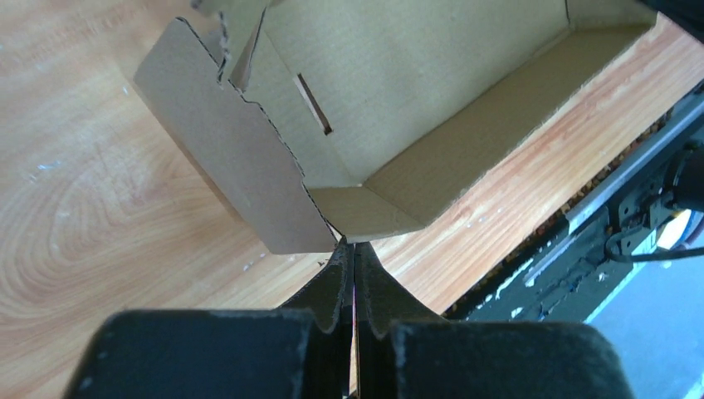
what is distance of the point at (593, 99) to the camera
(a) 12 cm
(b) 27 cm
b
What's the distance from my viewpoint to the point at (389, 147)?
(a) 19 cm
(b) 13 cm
a
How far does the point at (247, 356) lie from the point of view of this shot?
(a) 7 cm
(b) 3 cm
b
